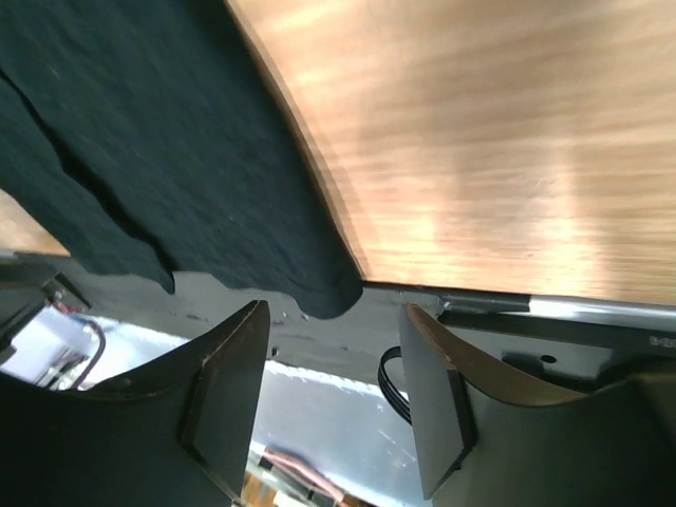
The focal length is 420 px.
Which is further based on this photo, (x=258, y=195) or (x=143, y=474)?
(x=258, y=195)

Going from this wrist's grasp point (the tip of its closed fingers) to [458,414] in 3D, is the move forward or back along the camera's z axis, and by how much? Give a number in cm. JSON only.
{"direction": "back", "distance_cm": 7.5}

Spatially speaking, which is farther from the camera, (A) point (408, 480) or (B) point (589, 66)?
(A) point (408, 480)

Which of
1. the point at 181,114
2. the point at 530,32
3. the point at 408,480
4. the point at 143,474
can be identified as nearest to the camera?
the point at 143,474

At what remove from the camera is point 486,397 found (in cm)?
6.0

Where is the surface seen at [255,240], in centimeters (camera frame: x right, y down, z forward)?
(-4.4, -0.7, 21.6)

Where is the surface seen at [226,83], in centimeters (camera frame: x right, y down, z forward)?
(-4.0, -6.0, 14.7)

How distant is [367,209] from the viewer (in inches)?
6.76

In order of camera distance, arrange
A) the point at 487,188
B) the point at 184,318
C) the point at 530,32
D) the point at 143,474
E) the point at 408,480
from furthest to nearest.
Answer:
the point at 408,480 > the point at 184,318 > the point at 487,188 > the point at 530,32 > the point at 143,474

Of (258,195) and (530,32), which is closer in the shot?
(530,32)

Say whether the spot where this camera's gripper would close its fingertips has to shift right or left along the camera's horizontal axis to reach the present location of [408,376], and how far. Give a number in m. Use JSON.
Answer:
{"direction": "right", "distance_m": 0.024}

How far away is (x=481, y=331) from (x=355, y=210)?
80 millimetres

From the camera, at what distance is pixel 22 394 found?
0.126 ft

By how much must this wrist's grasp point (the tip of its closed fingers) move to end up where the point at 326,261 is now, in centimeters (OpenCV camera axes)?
(-0.3, -1.4, 4.4)

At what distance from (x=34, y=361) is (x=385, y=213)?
829 mm

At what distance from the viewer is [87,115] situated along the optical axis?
199 mm

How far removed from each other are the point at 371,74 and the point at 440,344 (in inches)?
3.27

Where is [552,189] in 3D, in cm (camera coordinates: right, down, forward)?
(6.7, -2.0, 12.9)

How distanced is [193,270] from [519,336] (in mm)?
206

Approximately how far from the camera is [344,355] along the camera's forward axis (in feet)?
0.924

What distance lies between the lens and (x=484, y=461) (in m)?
0.065

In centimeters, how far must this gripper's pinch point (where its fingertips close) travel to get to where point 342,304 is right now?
5.8

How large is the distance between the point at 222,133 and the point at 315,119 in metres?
0.044

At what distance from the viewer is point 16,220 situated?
0.380 m

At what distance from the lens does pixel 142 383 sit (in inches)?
2.55

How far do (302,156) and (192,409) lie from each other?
11.2cm

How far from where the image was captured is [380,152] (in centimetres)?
14.7
